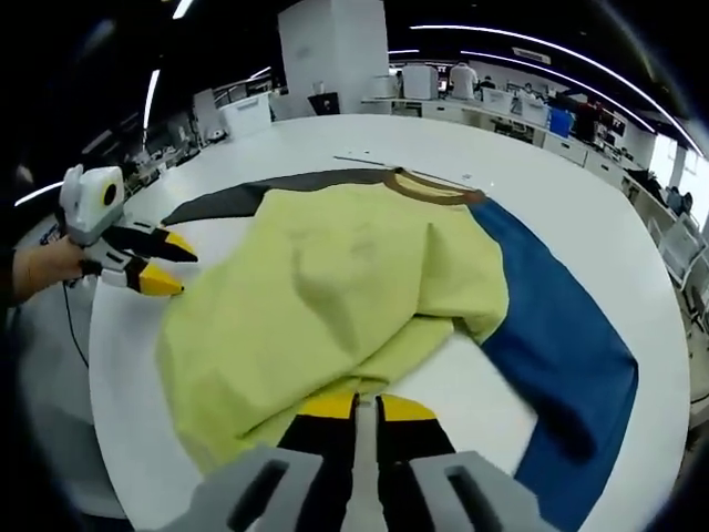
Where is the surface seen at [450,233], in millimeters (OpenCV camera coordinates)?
(83, -49, 208)

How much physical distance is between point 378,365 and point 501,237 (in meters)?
0.176

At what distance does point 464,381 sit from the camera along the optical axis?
12.4cm

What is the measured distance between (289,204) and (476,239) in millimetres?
219

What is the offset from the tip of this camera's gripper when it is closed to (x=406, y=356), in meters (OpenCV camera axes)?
(0.014, -0.013, 0.006)

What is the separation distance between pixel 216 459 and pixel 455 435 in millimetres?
145

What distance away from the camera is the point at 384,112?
88.88 inches

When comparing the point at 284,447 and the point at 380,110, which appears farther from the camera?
the point at 380,110

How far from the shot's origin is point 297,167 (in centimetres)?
39.3

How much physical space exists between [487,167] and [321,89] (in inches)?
104.71

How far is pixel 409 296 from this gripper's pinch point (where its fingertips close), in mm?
52

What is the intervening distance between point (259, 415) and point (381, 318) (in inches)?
3.64

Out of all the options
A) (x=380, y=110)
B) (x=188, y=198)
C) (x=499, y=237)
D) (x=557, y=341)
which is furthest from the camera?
(x=380, y=110)

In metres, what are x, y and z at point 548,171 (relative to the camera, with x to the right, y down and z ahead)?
(0.438, -0.270, 0.372)

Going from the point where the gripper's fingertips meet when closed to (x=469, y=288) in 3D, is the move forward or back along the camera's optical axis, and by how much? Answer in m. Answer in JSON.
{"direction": "forward", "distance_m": 0.026}

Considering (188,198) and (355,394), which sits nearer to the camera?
(355,394)

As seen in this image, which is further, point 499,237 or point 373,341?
point 499,237

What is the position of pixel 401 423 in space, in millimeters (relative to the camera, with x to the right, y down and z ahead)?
(15, 54, 78)

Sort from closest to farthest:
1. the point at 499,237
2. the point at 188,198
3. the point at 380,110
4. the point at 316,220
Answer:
the point at 499,237, the point at 316,220, the point at 188,198, the point at 380,110

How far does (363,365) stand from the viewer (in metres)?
0.131

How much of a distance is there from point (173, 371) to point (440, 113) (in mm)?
2364

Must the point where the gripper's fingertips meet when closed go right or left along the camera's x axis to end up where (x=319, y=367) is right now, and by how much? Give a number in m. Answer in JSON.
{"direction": "left", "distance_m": 0.036}

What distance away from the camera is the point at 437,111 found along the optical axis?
161.9cm

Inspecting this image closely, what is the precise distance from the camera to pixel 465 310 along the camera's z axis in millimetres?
142

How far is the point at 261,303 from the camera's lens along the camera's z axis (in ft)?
0.558

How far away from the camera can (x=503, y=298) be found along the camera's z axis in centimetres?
14.5

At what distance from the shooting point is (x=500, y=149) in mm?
454
